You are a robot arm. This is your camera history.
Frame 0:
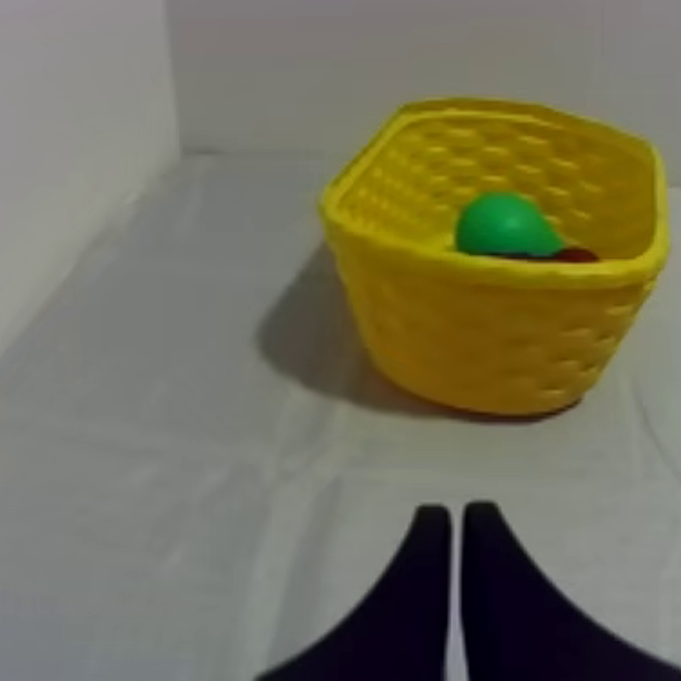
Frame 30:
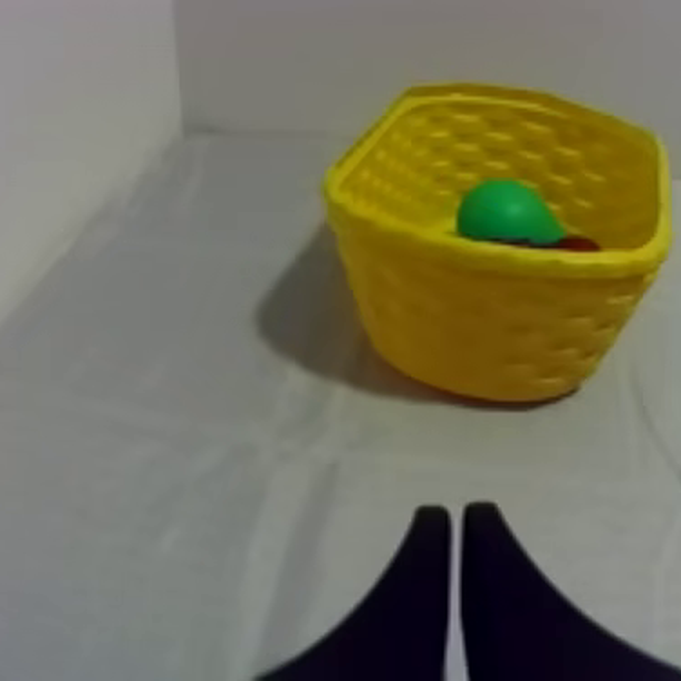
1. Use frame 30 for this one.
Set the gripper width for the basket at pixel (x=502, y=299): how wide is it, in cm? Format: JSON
{"answer_cm": 17.3}
